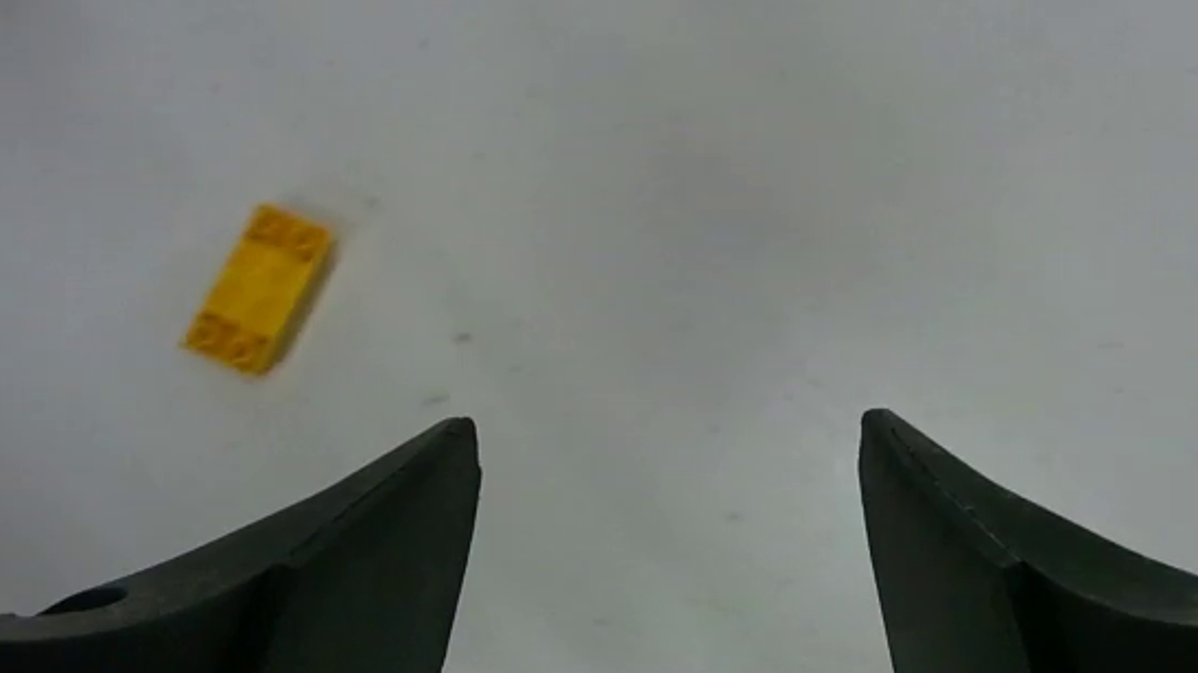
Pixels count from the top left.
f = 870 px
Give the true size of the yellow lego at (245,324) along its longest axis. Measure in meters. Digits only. 0.064
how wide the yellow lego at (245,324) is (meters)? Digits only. 0.035
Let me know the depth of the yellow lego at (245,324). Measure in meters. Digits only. 0.324
